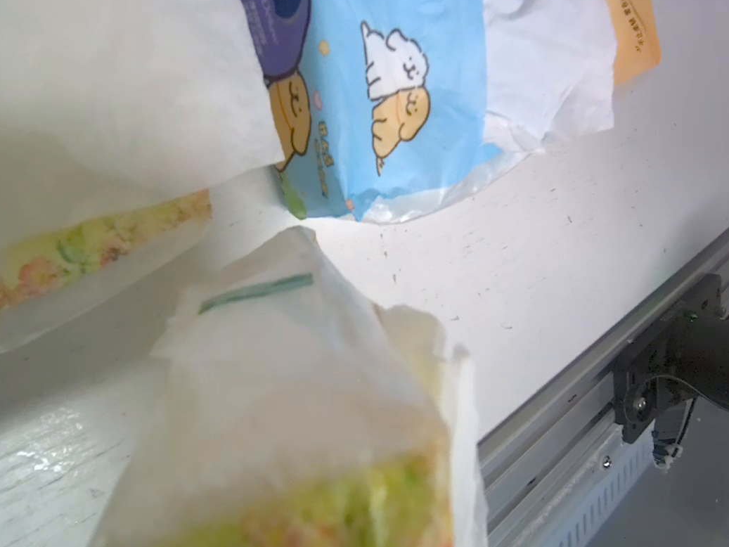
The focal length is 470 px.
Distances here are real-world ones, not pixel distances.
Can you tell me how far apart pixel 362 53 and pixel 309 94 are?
0.02 metres

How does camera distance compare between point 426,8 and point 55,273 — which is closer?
point 55,273

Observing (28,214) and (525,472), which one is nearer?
(28,214)

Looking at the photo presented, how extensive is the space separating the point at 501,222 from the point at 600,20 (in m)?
0.11

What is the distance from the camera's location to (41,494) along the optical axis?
0.435 feet

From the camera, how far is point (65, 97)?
93 mm

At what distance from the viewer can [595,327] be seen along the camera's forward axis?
1.149 ft

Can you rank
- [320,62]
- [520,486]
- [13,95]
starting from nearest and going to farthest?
[13,95]
[320,62]
[520,486]

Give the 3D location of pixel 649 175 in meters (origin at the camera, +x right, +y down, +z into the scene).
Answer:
(0.216, -0.071, 0.383)

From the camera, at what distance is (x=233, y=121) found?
0.12 m

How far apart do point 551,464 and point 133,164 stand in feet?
1.04

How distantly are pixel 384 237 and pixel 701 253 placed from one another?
1.391 ft

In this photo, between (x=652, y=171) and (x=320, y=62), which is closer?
(x=320, y=62)

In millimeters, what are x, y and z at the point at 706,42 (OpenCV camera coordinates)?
(288, -185, 429)

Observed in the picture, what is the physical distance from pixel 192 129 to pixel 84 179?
27 millimetres

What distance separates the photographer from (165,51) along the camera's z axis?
0.10 metres

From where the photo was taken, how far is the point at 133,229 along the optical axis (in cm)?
10.4

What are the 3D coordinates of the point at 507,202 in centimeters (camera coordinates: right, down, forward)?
(7.7, -3.7, 26.6)

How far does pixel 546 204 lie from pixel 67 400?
26.3 cm

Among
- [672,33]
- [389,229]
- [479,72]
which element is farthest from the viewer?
[672,33]

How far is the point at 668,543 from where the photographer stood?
1.615 feet

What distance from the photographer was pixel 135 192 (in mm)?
103

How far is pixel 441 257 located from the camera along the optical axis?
235mm
